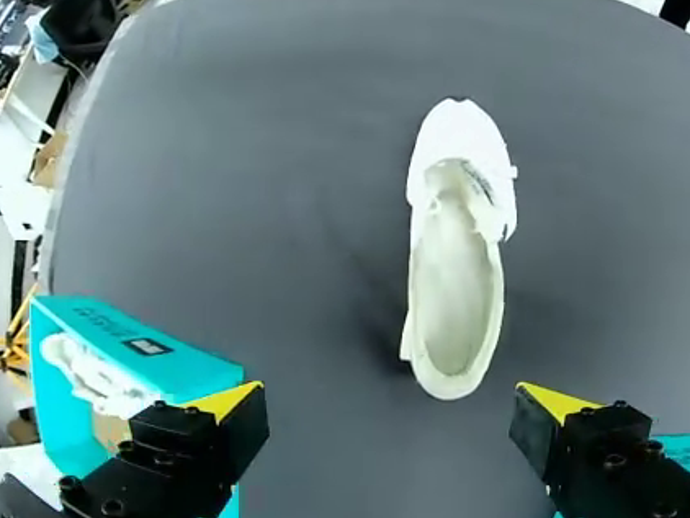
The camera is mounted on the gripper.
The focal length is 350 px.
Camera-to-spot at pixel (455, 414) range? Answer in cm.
32.8 cm.
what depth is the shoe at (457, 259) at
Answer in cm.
25.7 cm.
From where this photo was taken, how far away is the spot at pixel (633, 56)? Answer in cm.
29.6 cm.
